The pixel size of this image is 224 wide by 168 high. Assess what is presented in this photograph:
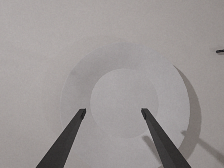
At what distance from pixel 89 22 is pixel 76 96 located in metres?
0.179

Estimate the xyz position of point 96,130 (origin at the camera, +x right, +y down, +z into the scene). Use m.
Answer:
(-0.031, 0.089, 0.201)

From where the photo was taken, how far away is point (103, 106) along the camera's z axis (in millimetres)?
210

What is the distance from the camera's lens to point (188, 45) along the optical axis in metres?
0.234

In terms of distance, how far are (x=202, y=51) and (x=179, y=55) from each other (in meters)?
0.060

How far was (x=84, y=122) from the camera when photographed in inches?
7.87

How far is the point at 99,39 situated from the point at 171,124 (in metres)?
0.239

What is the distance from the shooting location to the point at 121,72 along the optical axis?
0.220m

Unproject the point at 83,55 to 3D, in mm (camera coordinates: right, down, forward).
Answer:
(-65, -66, 230)

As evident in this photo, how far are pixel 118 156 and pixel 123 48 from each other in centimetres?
21.0

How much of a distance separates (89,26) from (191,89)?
10.92 inches

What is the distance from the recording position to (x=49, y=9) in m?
0.248

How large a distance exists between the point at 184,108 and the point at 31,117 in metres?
0.304

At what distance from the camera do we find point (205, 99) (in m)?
0.215

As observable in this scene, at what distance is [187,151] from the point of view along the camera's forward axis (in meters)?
0.201

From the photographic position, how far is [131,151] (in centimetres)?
19.2

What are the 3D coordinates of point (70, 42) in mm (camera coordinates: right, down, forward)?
(-97, -97, 235)

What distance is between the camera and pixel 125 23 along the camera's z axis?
0.795 ft
